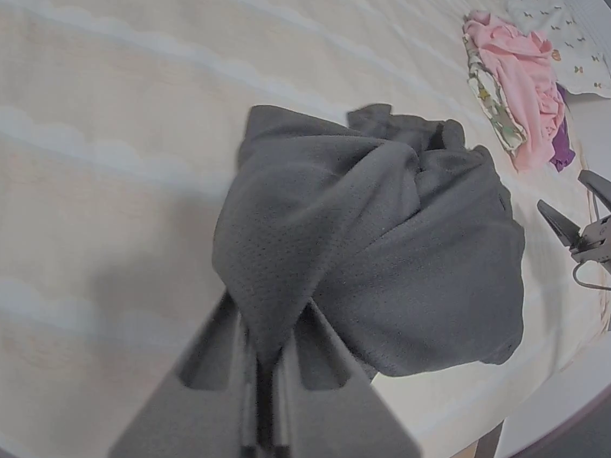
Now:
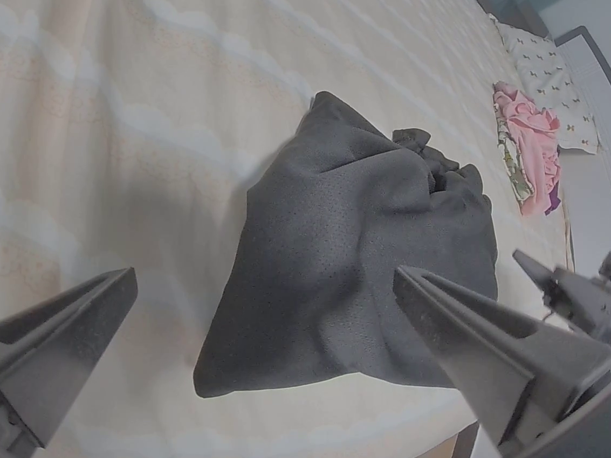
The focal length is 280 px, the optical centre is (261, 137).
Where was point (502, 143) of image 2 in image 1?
[474, 76]
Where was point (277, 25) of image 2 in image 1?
out of view
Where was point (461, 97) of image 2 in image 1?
[392, 17]
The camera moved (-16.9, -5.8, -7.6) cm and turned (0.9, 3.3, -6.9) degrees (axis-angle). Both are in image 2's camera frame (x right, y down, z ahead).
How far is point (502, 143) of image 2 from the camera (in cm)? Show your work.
Match in image 1: (474, 76)
Lens distortion: too large to triangulate
Estimated depth ≈ 44.3 cm
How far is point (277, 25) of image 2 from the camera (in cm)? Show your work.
Match in image 1: out of view, so can't triangulate
Estimated depth ≈ 21.7 cm
